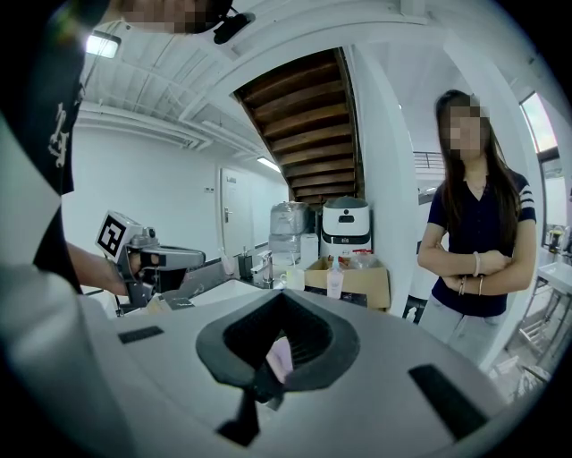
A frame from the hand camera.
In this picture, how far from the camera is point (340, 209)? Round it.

~139 centimetres

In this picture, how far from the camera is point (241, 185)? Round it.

~325 centimetres

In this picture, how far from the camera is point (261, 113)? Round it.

~146 centimetres

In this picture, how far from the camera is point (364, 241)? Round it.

~131 centimetres

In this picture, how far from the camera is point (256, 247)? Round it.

~377 centimetres

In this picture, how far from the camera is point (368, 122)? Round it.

~108 centimetres

